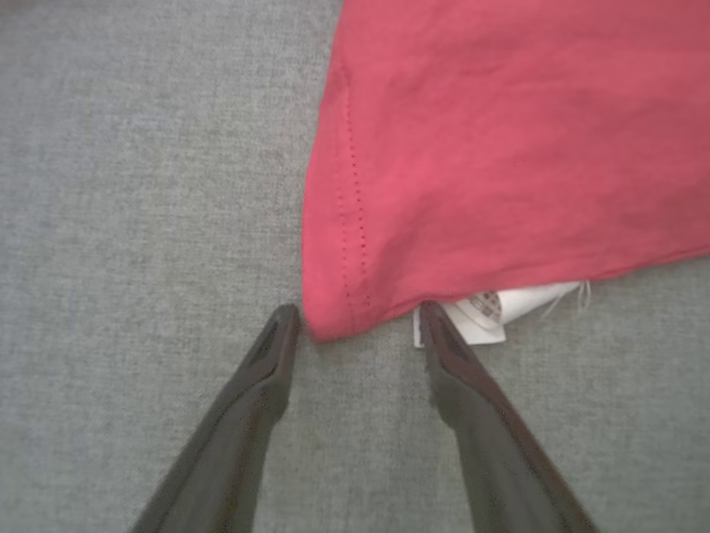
The camera depth at the white label at pixel column 498, row 310 is 10.5 centimeters.
The camera depth at point column 379, row 160 is 10.9 centimeters.
The straight-line distance between the white label at pixel column 498, row 310 and point column 660, row 378 is 5.4 centimeters.
Measured point to point, point column 276, row 198 and point column 447, row 475 are 9.4 centimeters apart.
In this image, the depth of point column 447, row 475 is roughly 9.7 centimeters.
From the lens, point column 367, row 196 is about 10.5 centimeters away.
distance from point column 379, row 160 to point column 367, row 196 is roughly 1.3 centimeters
